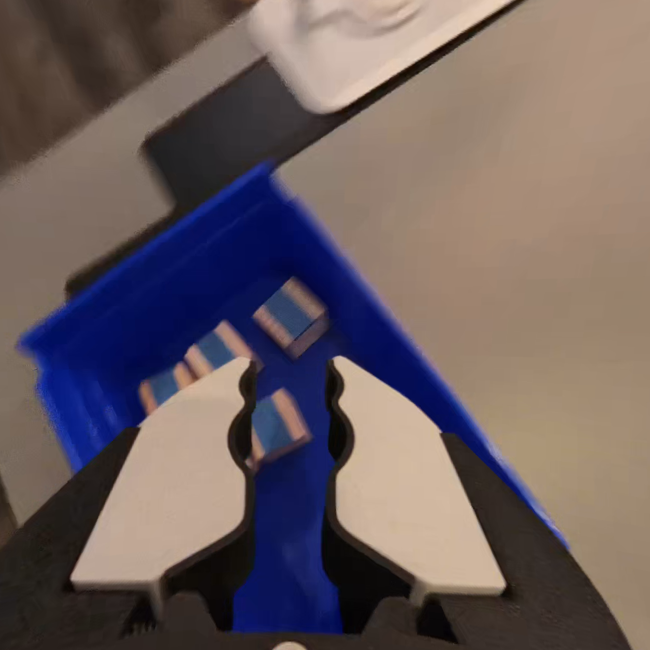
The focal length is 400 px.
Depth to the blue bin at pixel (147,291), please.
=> 296 millimetres
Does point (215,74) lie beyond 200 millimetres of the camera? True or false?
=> true
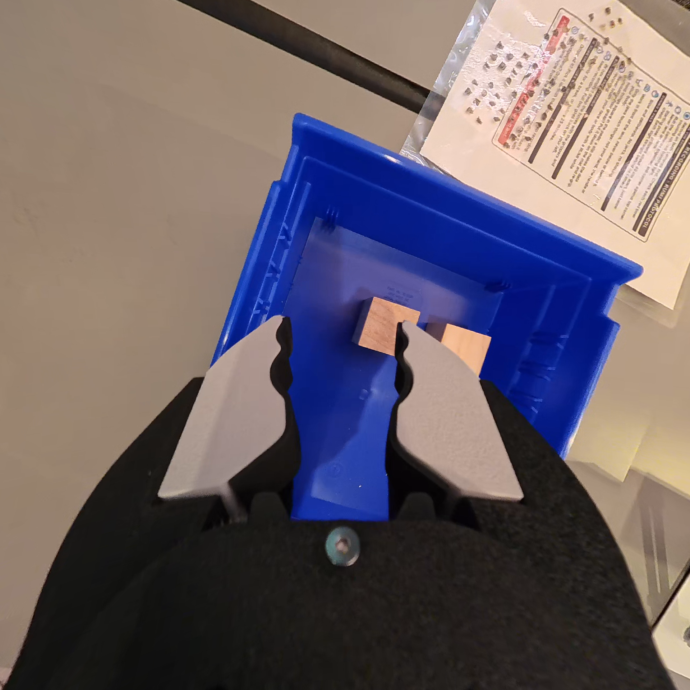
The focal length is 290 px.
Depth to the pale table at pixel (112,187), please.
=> 228 millimetres
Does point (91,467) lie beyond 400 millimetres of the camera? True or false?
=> false
